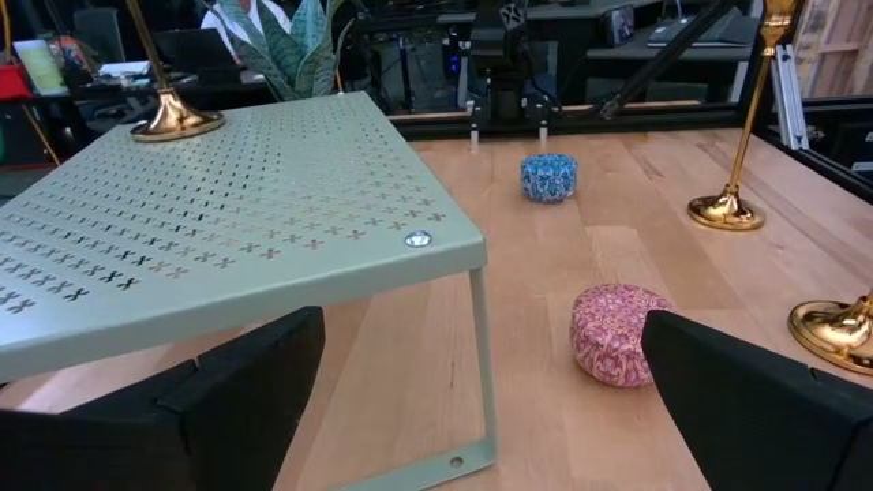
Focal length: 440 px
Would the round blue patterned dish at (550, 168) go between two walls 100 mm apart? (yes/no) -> Yes.
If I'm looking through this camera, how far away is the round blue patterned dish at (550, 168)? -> About 0.486 m.
